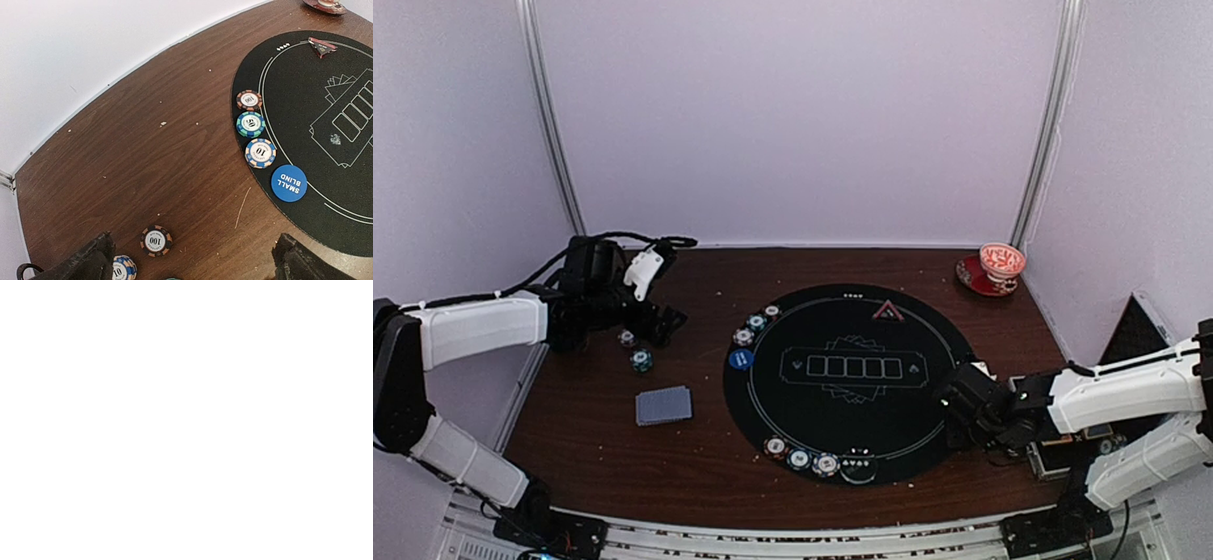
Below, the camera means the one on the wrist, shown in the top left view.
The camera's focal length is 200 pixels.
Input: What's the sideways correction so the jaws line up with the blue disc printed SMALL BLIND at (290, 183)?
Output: Looks like 12.1 cm to the right.
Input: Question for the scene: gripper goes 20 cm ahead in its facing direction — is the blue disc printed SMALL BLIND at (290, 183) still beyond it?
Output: nope
